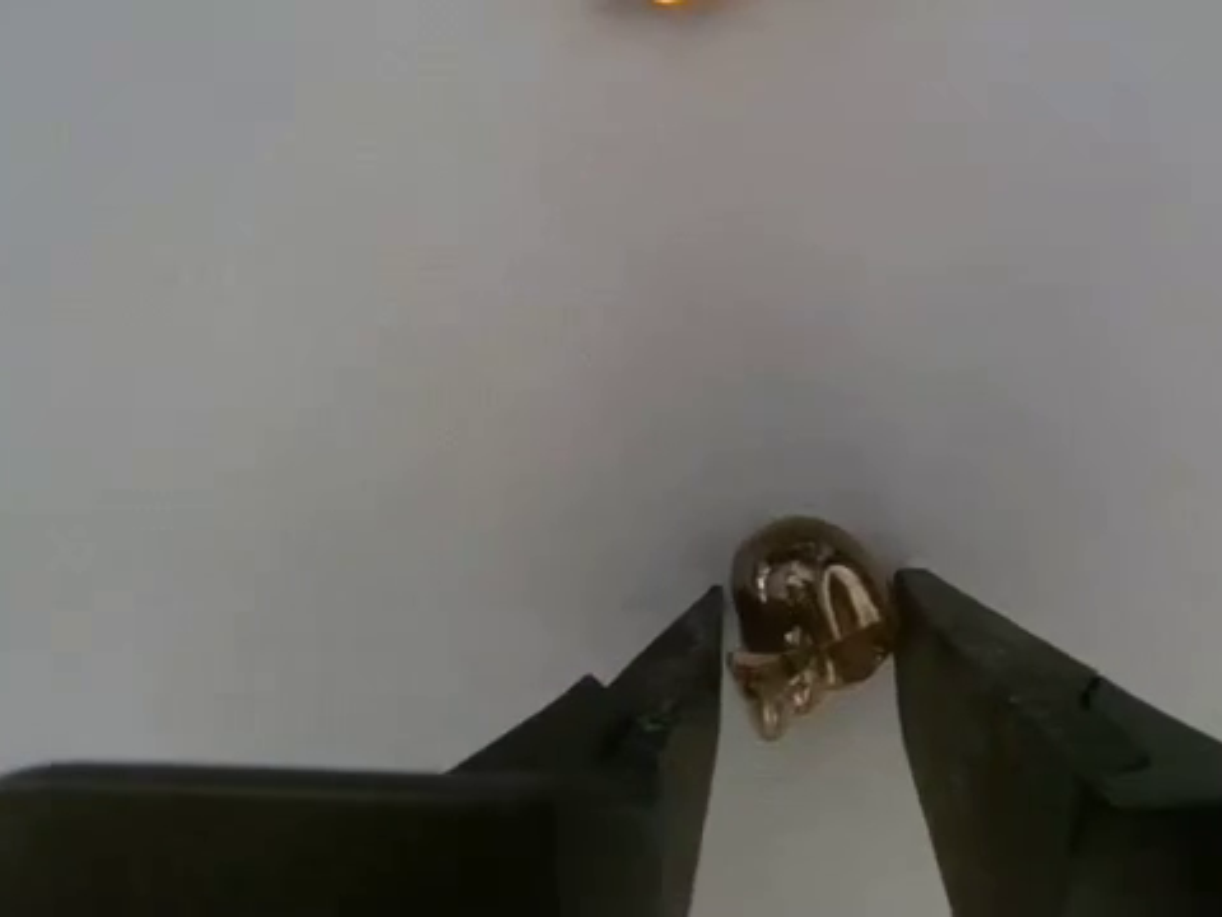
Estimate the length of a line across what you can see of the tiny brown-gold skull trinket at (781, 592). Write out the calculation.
Real size ≈ 2.0 cm
Opposite edges: (748, 540), (841, 686)
Apparent size = √((841 − 748)² + (686 − 540)²) = 173 px
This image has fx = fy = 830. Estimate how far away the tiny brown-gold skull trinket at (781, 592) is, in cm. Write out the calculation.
Depth = focal length × real size ÷ apparent size = 830 × 2.0 ÷ 173 = 9.6 cm
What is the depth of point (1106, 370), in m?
0.105
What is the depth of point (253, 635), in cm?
10.5
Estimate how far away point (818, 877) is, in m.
0.112
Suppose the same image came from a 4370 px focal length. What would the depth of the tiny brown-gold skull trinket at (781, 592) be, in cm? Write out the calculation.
Depth = focal length × real size ÷ apparent size = 4370 × 2.0 ÷ 173 = 50.5 cm
